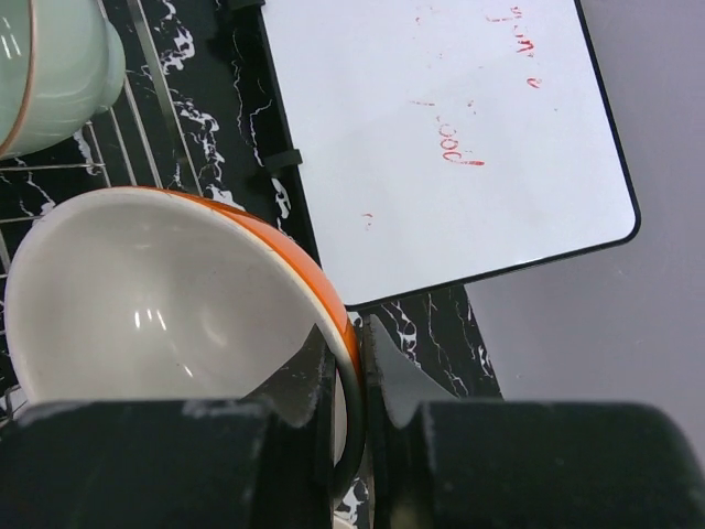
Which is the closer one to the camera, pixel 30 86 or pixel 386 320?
pixel 30 86

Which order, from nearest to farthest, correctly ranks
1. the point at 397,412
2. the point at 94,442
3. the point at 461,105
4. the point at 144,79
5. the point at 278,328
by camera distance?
the point at 94,442 → the point at 397,412 → the point at 278,328 → the point at 144,79 → the point at 461,105

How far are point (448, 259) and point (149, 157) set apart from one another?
250 millimetres

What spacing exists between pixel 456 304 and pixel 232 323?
1.221 feet

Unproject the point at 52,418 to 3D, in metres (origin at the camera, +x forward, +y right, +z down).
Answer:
(0.033, -0.024, 0.012)

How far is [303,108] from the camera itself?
371mm

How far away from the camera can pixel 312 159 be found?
0.368 meters

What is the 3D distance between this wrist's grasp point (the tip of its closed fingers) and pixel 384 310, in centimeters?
28.1

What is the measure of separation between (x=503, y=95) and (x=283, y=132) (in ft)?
0.655

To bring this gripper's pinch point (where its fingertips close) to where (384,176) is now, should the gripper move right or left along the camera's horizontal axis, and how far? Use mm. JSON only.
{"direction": "right", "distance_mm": 26}

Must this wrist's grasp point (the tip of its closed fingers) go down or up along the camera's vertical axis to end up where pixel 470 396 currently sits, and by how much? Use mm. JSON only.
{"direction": "down", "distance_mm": 120}

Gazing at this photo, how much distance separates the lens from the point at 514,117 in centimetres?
38.5

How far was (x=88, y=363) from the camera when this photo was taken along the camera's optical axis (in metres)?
0.141

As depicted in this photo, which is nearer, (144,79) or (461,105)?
(144,79)

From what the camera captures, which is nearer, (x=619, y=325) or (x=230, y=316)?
(x=230, y=316)

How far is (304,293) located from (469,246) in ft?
0.932

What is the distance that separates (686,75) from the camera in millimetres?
363

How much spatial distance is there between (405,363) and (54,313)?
11.0cm

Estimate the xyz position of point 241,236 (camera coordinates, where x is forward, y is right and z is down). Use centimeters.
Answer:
(11.2, -3.0, -0.9)

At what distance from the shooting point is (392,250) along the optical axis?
367 millimetres

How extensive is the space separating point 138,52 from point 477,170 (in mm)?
293

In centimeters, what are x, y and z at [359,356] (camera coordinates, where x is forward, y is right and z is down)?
(11.6, 0.1, 2.3)

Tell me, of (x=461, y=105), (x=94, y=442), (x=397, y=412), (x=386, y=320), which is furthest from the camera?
(x=386, y=320)

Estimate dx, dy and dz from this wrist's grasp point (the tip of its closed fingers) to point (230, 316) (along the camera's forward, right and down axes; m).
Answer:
(0.012, -0.045, -0.002)

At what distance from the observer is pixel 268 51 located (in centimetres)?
37.3

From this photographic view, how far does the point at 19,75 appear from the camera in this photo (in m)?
0.188

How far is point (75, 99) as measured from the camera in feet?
0.647
